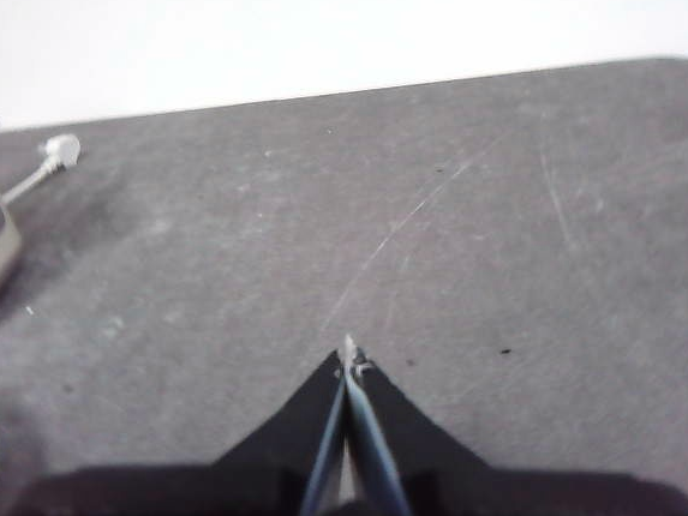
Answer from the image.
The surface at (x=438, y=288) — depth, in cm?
about 35.3 centimetres
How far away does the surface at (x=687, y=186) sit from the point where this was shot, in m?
about 0.426 metres
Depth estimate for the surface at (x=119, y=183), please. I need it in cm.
about 56.5 centimetres
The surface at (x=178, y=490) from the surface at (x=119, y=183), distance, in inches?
about 22.2 inches
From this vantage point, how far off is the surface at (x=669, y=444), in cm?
about 24.1 centimetres
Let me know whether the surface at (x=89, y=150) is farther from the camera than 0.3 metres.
yes
